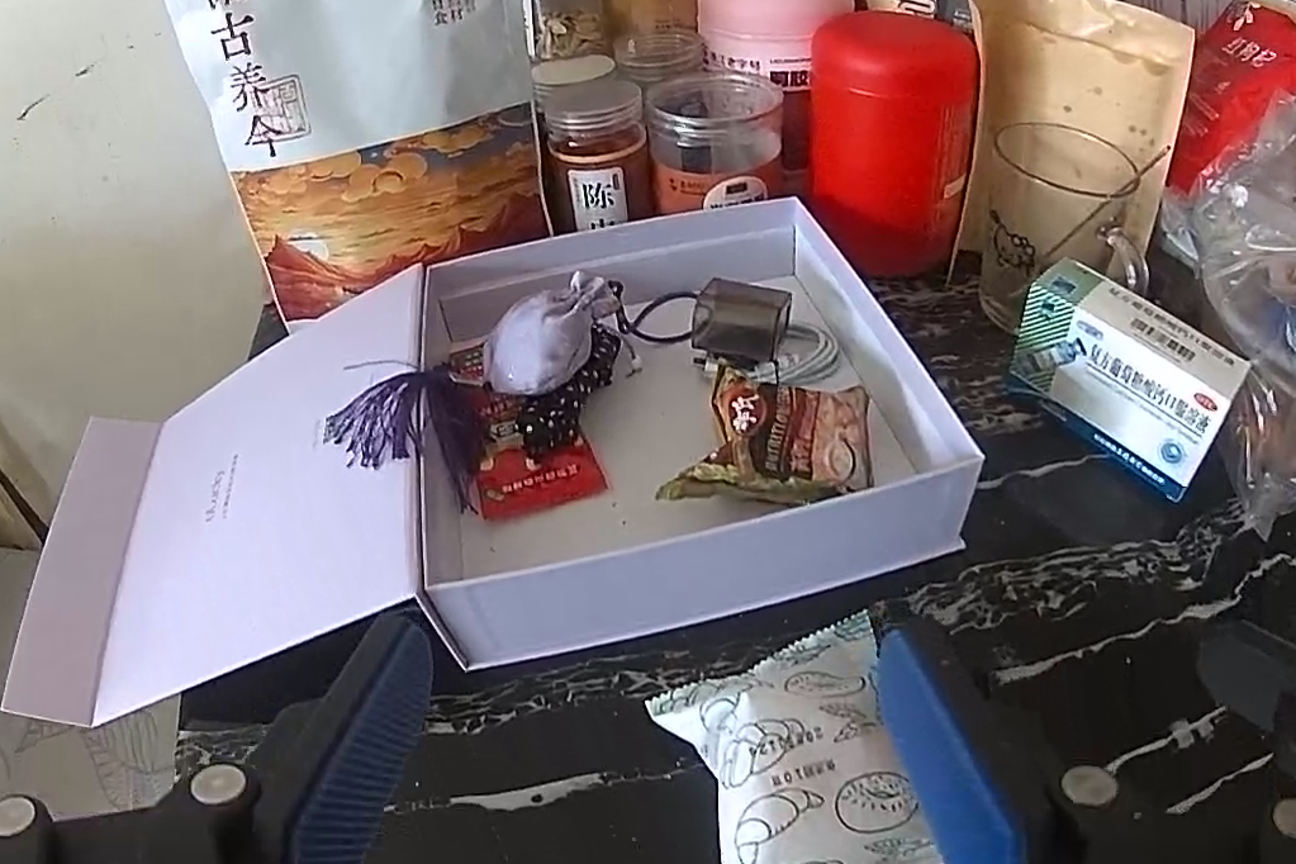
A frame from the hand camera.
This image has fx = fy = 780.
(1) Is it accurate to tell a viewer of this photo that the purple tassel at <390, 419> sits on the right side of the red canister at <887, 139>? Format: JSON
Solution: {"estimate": "no"}
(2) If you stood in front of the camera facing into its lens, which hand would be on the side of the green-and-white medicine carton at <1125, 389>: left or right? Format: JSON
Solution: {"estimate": "left"}
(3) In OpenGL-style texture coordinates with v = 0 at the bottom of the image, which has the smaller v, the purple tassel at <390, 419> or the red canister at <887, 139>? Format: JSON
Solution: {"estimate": "the purple tassel"}
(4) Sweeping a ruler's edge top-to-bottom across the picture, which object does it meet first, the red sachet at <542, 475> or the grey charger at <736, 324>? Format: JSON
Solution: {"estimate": "the grey charger"}
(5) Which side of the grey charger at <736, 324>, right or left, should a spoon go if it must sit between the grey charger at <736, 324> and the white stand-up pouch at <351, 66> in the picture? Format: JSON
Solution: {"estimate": "left"}
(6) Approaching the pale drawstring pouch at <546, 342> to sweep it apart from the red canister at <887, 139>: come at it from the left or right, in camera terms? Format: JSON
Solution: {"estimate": "right"}
